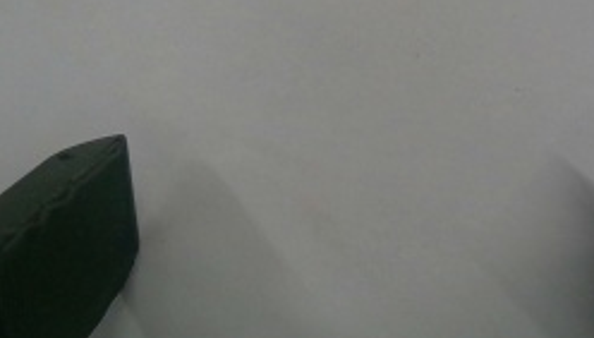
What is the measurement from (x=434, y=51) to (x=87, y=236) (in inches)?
3.09

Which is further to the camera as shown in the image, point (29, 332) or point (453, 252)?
point (453, 252)

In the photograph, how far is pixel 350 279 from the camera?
0.096 meters

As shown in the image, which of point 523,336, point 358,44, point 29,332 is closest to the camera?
point 29,332

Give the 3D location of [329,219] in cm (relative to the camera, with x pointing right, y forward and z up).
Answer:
(0.6, 10.0, -0.9)

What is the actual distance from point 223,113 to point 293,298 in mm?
40

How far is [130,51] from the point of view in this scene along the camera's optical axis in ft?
0.384

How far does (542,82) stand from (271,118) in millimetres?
59

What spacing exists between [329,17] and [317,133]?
29 mm

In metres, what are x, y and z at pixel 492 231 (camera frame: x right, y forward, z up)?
(0.037, 0.098, -0.012)

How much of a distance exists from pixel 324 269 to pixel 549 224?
0.143 ft

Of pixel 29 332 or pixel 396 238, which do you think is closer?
pixel 29 332

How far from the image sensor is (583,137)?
103 millimetres

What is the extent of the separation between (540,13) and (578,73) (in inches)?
0.68

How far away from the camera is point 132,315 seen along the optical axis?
9.6 centimetres

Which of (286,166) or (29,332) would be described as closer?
(29,332)

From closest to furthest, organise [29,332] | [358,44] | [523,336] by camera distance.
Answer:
[29,332]
[523,336]
[358,44]

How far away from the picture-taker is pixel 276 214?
10.1 centimetres

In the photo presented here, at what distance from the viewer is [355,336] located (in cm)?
9.3

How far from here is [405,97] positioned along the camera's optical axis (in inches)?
4.28

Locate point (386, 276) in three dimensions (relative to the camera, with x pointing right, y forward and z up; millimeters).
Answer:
(17, 96, -19)

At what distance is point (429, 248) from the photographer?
97 mm

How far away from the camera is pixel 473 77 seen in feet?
0.360
